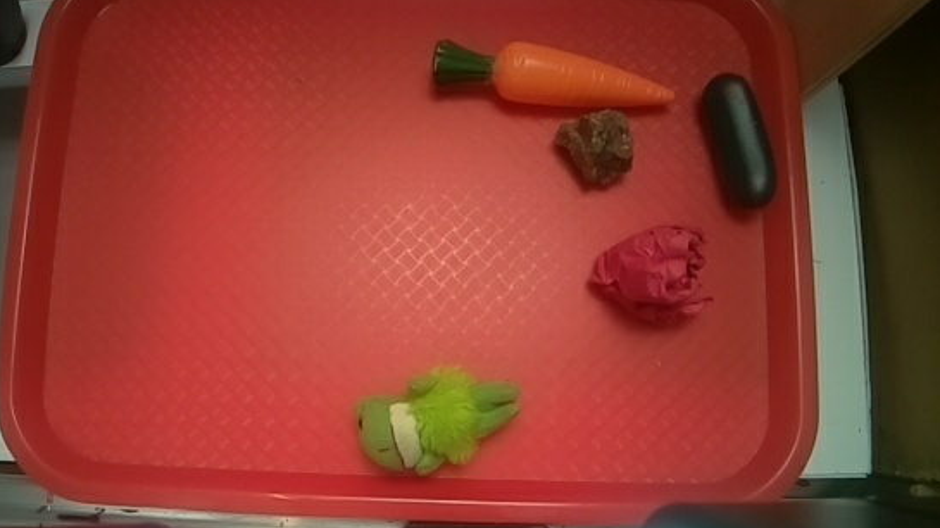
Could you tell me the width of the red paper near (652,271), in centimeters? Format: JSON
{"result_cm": 5.2}
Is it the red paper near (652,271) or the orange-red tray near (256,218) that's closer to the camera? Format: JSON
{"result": "red paper"}
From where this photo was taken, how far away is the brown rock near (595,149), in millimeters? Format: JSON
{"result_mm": 274}
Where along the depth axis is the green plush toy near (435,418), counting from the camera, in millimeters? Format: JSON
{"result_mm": 255}
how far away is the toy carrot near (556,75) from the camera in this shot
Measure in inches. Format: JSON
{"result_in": 11.2}
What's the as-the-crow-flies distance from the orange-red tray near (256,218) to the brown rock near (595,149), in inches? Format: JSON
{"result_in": 6.9}
